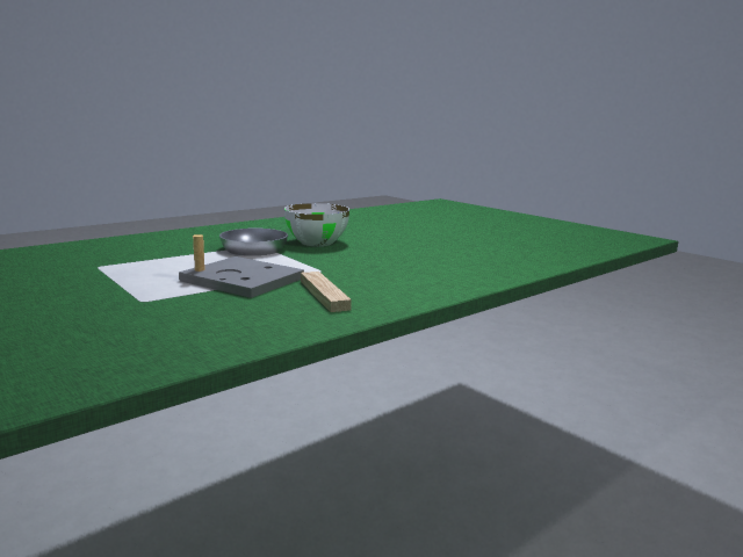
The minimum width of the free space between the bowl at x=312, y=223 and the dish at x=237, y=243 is 0.015 metres.
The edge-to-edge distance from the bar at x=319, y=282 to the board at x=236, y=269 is 0.009 metres.
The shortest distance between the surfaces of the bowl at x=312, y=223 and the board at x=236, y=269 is 0.186 metres.
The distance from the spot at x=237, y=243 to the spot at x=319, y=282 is 0.299 metres.
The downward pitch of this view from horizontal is 16 degrees.
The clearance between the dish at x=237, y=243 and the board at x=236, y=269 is 0.060 metres.
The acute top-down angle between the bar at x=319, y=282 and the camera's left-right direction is 68 degrees.
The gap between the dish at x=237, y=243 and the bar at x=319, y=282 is 0.200 metres.
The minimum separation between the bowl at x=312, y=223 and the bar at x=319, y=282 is 0.240 metres.
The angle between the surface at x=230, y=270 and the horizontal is 1 degree.
